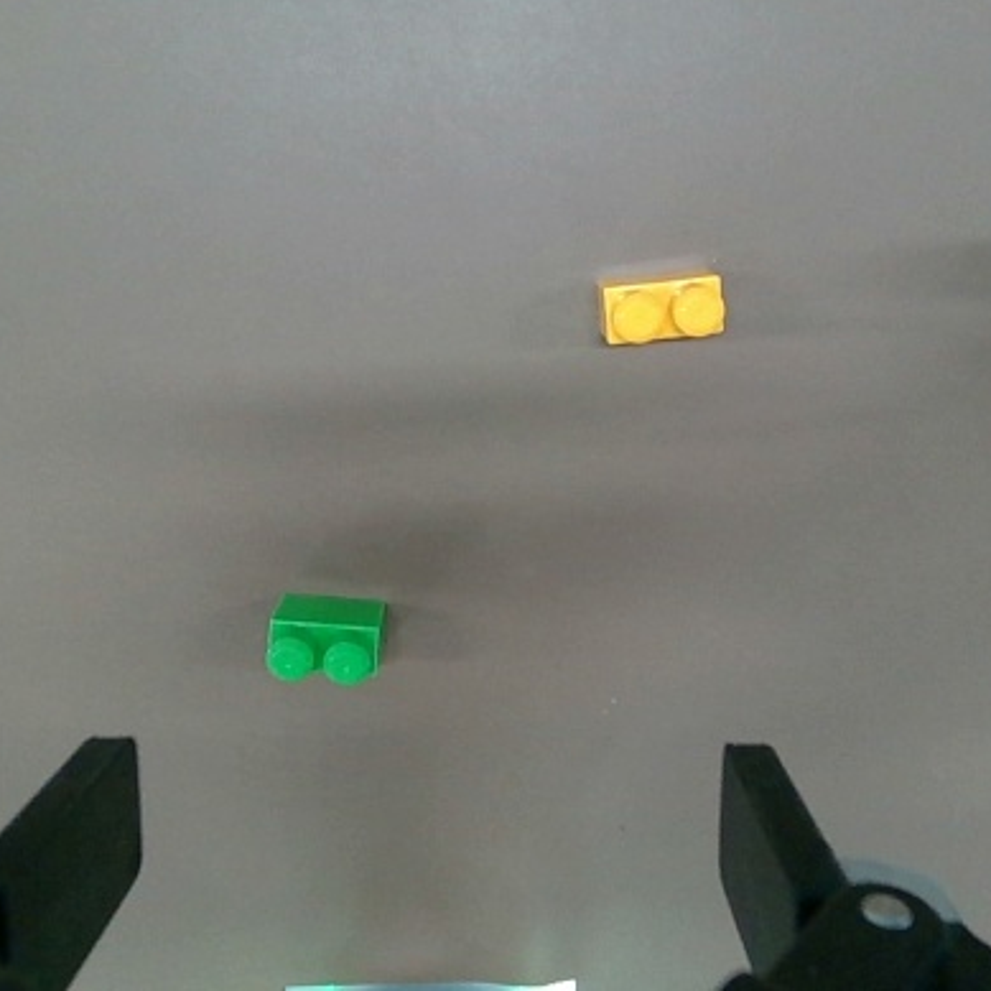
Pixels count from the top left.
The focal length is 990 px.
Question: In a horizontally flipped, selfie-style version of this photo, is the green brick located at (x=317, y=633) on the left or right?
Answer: right

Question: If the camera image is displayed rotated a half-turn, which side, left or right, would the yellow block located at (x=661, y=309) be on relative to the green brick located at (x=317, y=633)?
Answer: left

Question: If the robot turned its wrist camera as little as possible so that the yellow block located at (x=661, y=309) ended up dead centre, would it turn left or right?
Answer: right

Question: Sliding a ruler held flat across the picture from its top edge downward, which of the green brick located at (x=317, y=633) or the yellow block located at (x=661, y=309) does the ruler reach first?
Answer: the yellow block

